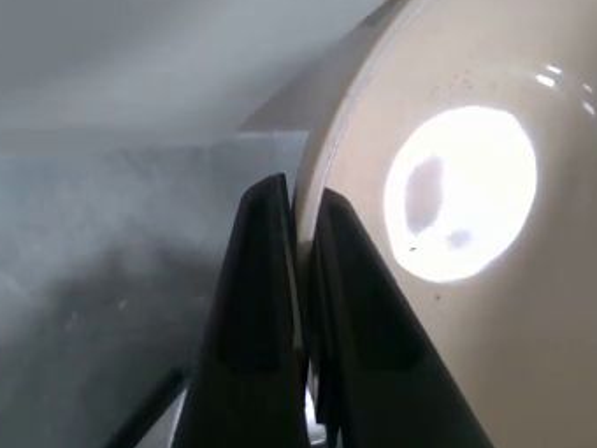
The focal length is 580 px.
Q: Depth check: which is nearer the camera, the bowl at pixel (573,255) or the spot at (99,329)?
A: the bowl at pixel (573,255)
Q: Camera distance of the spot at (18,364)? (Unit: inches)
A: 26 inches
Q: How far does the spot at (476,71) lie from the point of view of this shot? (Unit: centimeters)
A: 15 centimeters
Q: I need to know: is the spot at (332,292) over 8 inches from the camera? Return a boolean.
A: false
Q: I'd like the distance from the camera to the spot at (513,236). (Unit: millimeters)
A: 179 millimeters
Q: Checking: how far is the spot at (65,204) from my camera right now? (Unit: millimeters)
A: 691 millimeters
